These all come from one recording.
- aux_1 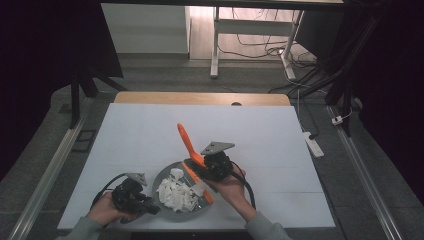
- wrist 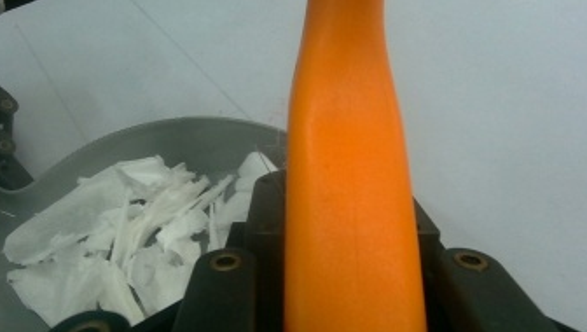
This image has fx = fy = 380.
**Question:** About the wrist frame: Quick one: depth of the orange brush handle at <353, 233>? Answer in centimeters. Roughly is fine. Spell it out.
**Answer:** seven centimetres

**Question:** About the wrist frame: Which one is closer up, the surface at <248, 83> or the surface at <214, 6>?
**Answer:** the surface at <248, 83>

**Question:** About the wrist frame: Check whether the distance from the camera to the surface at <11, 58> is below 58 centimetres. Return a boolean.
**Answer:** true

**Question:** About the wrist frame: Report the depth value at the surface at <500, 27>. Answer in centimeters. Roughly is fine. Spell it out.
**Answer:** twenty-eight centimetres

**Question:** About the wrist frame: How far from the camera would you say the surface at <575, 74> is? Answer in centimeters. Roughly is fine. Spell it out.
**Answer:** twenty-five centimetres

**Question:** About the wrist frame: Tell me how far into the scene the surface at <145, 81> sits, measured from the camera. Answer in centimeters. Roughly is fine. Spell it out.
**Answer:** twenty-eight centimetres

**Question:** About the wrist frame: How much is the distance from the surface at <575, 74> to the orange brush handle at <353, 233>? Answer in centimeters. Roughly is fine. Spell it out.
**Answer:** twenty-five centimetres

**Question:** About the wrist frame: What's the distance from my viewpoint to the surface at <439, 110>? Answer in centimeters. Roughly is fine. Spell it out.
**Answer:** twenty-four centimetres

